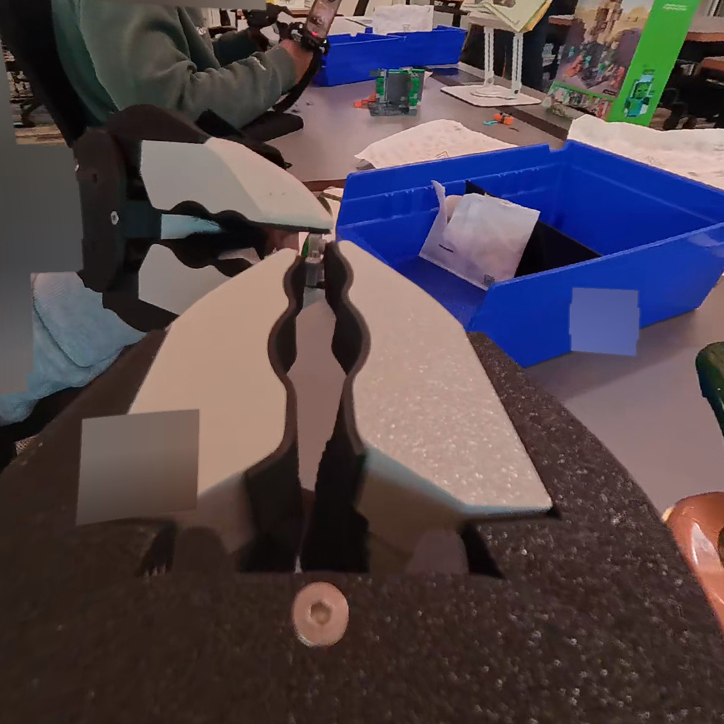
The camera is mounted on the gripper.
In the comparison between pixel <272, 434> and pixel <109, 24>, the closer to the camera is pixel <272, 434>.
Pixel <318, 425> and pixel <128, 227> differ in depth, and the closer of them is pixel <128, 227>.
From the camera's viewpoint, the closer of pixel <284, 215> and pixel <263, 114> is pixel <284, 215>.
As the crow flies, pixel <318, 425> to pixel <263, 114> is 69.9cm.
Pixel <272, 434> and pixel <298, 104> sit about 113.6cm from each other.
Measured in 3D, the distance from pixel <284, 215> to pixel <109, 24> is 75.5cm.
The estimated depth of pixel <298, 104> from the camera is 101.6cm.
